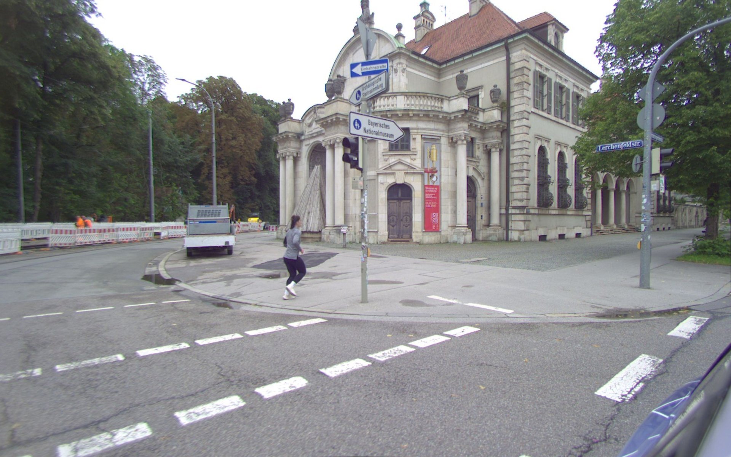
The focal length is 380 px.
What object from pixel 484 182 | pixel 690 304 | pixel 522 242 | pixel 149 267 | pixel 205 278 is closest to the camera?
pixel 690 304

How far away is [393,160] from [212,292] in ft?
47.0

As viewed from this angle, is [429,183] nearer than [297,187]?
Yes

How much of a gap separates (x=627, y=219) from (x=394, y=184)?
34348 mm

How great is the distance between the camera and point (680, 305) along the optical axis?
7.05 m

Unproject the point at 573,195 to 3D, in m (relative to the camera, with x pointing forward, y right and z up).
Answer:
(27.53, 15.52, 2.01)

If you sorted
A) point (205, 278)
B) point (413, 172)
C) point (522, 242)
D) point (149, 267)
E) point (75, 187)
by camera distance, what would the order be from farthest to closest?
point (75, 187) > point (522, 242) > point (413, 172) > point (149, 267) > point (205, 278)

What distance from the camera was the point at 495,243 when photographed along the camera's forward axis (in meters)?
21.7

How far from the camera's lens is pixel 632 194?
148 feet

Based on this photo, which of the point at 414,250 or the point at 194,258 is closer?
the point at 194,258

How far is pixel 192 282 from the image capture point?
1032cm

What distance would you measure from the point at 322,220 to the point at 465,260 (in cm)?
1118

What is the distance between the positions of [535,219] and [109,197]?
36.0m

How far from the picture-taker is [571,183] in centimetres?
2684

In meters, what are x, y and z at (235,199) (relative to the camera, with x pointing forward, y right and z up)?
(60.17, -19.91, 3.76)

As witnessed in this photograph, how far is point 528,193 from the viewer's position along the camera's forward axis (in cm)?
2315

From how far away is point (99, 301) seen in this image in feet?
24.8

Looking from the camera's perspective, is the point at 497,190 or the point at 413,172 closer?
the point at 413,172

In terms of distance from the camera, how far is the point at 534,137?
2371 centimetres

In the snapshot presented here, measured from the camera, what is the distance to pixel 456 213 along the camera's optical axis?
2219 centimetres

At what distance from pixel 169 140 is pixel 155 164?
384 cm

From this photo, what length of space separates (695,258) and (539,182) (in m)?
10.7

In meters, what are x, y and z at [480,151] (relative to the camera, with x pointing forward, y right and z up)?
(23.89, 7.56, 4.40)
